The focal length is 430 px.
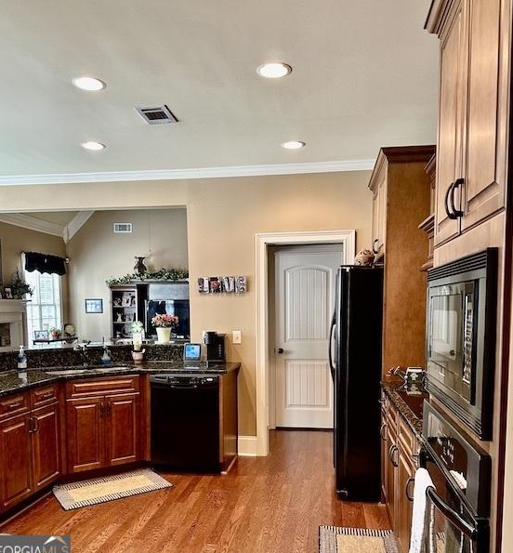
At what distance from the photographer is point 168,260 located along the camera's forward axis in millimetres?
7843

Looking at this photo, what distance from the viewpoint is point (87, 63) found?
6.74 ft

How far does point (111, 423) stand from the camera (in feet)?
11.6

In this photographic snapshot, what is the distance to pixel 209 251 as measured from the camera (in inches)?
160

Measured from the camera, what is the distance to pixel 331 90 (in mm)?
2363

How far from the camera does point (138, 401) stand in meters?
3.64

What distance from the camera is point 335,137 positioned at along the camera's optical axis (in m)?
3.12

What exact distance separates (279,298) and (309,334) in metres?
0.51

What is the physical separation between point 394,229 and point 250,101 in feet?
4.10

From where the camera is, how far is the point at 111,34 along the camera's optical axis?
1.82 m

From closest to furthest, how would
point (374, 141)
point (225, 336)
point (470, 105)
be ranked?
point (470, 105) → point (374, 141) → point (225, 336)

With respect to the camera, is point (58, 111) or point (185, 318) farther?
point (185, 318)

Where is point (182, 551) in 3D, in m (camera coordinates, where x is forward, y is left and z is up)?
(2.54, 0.44, -1.62)

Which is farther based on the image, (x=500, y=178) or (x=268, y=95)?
(x=268, y=95)

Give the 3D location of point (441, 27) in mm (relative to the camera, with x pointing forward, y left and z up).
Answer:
(1478, -637, 856)

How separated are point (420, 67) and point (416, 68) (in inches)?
0.7

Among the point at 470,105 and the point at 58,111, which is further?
the point at 58,111

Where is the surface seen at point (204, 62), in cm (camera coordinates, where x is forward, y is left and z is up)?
(206, 25, 103)

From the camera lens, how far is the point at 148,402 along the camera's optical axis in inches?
144

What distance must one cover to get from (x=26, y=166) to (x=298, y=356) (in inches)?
128

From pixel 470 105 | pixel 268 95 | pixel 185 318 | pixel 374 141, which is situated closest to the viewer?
pixel 470 105

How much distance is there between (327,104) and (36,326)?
6551 millimetres

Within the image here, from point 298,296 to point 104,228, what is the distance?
4803 mm
